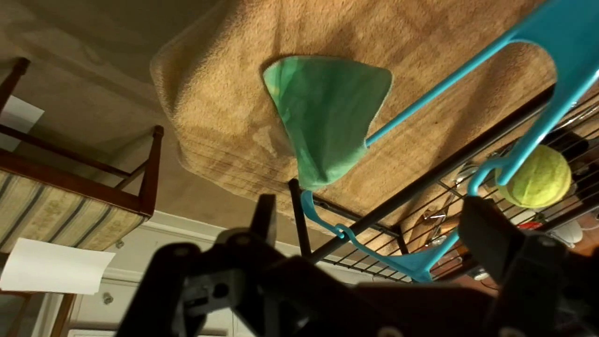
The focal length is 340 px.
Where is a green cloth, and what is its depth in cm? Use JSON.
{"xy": [327, 90], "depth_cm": 38.5}
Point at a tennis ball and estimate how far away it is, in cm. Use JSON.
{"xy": [537, 186], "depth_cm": 31.9}
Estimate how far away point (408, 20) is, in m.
0.376
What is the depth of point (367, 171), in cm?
56.1
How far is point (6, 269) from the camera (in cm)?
113.2
